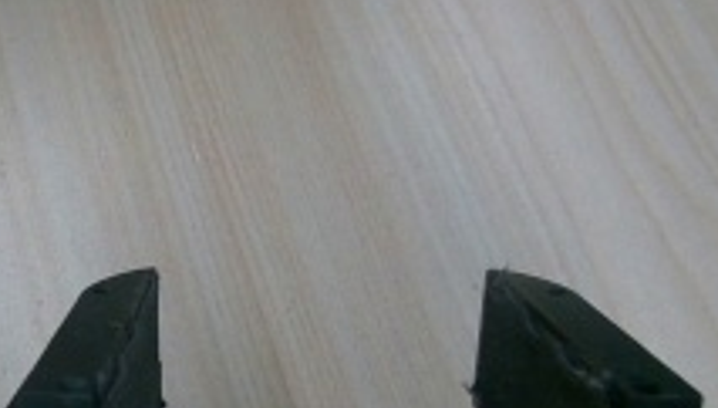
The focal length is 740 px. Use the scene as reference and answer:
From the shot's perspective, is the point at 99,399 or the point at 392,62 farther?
the point at 392,62

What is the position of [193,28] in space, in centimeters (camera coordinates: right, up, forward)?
(-4.4, 4.7, 19.6)

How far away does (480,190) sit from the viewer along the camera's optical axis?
0.630 ft

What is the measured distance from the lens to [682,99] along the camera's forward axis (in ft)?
0.689

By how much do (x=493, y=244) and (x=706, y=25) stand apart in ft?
0.294

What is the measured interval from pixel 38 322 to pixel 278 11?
0.103 metres

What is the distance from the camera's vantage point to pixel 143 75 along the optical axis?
190 mm

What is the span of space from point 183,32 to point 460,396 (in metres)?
0.117

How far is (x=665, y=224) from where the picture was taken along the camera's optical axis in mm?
197

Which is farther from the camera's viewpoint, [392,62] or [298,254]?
[392,62]

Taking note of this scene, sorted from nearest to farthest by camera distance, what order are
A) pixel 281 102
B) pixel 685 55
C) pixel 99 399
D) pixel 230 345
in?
pixel 99 399
pixel 230 345
pixel 281 102
pixel 685 55

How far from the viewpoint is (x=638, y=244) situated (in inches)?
7.62

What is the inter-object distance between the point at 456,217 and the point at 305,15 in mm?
68

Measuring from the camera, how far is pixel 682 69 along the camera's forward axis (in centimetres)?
21.3

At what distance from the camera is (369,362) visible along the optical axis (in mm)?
172

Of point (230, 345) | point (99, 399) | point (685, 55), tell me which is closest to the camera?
point (99, 399)

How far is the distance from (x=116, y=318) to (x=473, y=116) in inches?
5.28

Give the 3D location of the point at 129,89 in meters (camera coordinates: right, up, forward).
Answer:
(-0.060, 0.030, 0.188)

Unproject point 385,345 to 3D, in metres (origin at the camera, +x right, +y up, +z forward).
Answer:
(0.006, -0.034, 0.174)

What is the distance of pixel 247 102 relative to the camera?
0.191 m

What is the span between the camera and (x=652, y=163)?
0.663 ft

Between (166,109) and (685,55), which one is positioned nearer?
(166,109)
